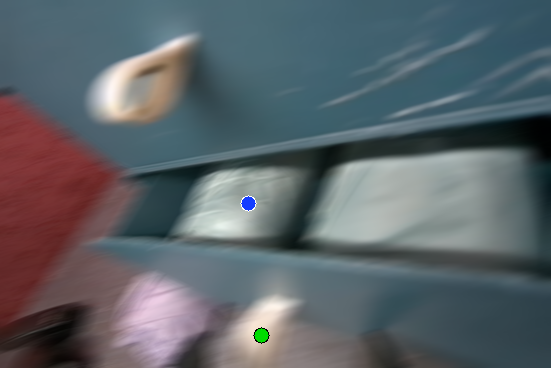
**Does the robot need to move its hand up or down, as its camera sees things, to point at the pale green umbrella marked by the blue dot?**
up

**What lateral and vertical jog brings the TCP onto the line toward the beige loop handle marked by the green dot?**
left: 7 mm, up: 3 mm

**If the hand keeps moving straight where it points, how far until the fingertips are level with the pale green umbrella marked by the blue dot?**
48 mm

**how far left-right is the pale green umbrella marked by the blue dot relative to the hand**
left: 15 mm

